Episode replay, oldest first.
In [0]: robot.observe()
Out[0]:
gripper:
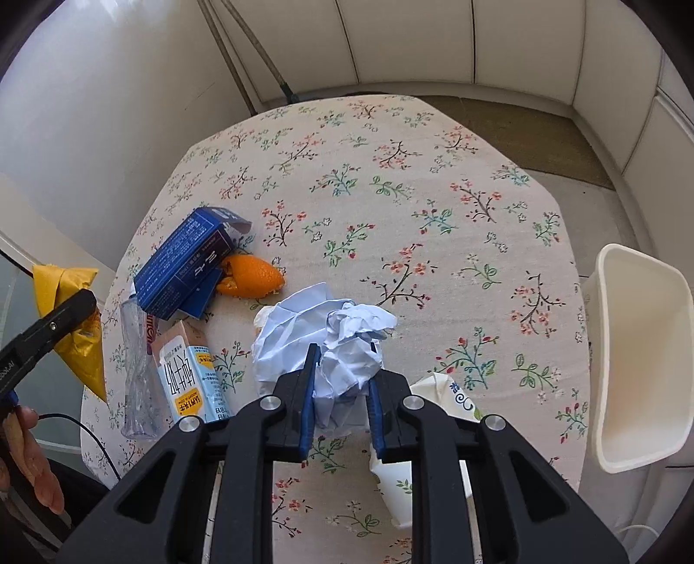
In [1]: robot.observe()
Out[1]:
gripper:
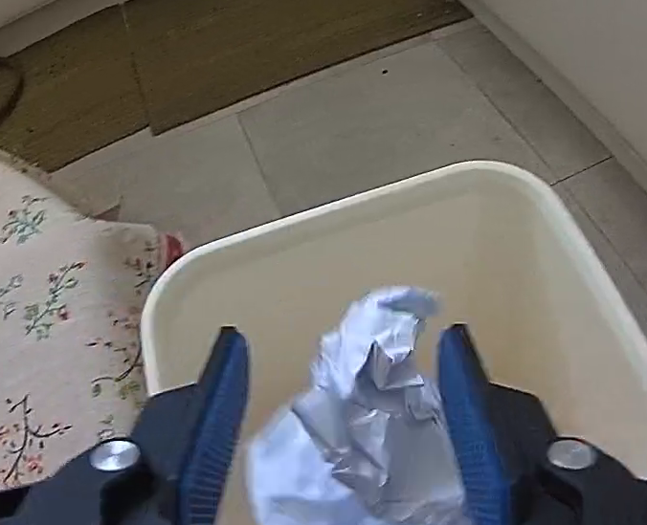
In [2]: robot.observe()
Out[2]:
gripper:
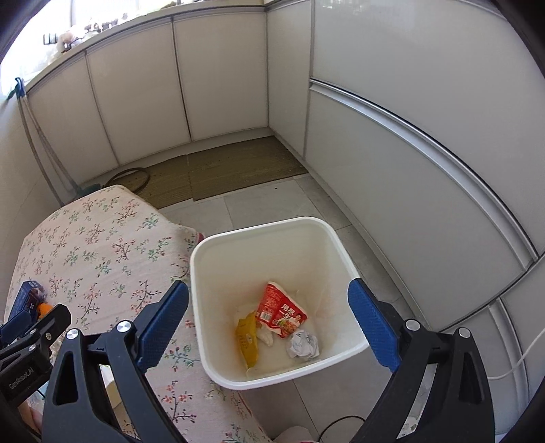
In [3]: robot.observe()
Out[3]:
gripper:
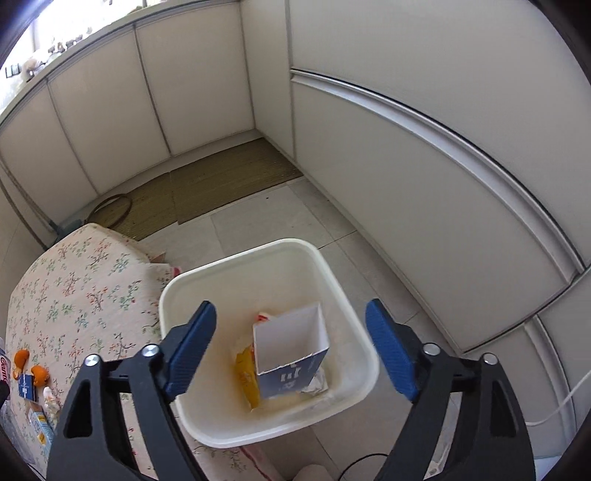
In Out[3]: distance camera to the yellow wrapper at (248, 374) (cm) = 39.2
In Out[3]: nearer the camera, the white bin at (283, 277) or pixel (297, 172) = white bin at (283, 277)
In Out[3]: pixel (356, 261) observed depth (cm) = 59.4
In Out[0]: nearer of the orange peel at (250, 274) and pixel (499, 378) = pixel (499, 378)
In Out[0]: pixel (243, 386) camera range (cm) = 20.6
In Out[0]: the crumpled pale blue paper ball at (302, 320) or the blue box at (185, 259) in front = crumpled pale blue paper ball
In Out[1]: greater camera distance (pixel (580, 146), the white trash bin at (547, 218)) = pixel (580, 146)
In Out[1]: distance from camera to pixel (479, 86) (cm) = 71.4
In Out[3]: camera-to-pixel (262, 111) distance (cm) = 79.9
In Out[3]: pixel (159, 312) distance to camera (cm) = 27.4
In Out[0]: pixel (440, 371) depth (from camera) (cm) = 17.6
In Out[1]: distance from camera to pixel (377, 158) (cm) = 67.7
